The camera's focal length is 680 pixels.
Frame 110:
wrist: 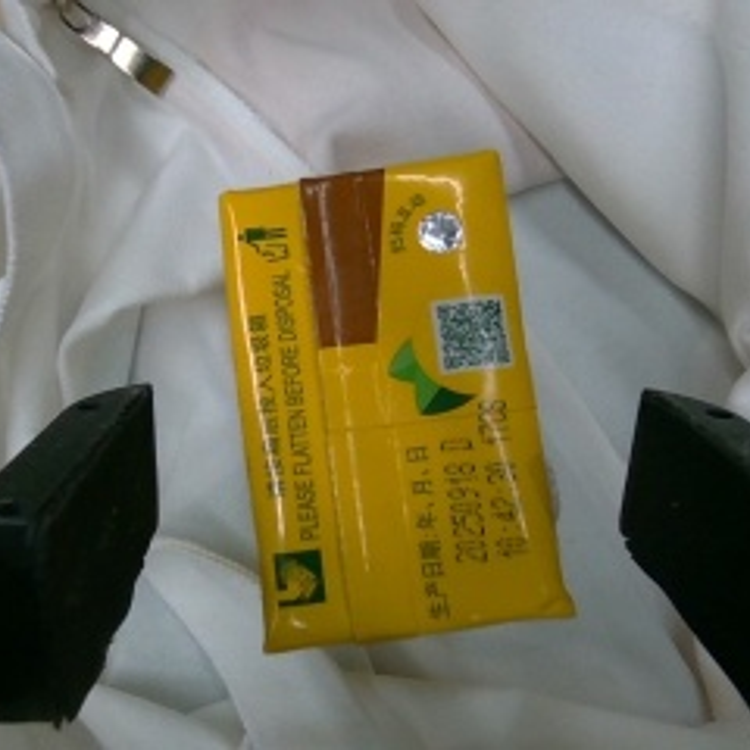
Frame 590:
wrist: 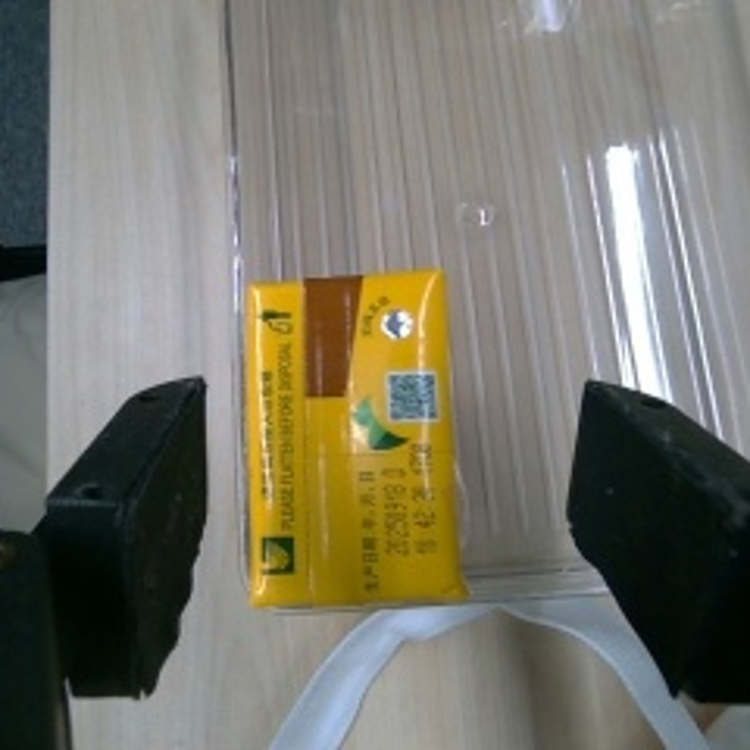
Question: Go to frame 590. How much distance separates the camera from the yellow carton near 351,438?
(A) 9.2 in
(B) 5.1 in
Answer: (B) 5.1 in

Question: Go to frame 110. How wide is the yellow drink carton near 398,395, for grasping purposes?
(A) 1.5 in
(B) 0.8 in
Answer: (A) 1.5 in

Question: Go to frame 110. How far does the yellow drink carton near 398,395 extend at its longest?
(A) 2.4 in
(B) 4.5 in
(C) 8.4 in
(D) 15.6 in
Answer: (A) 2.4 in

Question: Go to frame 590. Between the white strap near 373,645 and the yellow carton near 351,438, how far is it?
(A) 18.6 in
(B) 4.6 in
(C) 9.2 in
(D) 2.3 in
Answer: (B) 4.6 in

